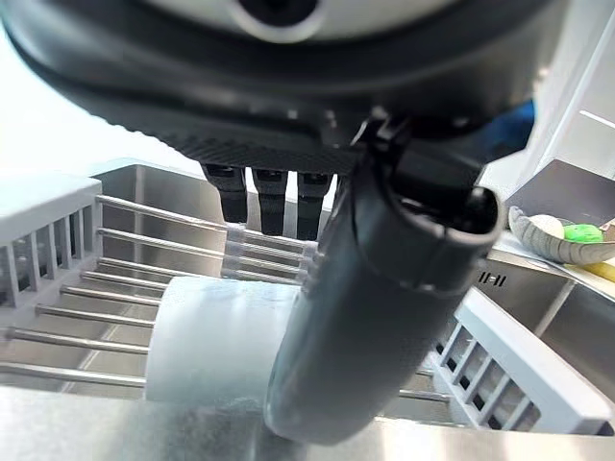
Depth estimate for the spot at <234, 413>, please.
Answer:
10.3 centimeters
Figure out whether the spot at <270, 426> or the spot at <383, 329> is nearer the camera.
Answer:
The spot at <383, 329>
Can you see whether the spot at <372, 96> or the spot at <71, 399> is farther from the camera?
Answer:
The spot at <71, 399>
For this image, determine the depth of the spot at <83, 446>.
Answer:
8.9 centimeters
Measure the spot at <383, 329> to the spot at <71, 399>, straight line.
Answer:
10.3 centimeters
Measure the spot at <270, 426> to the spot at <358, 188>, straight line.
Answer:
7.8 centimeters
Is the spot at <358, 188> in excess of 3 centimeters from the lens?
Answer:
Yes
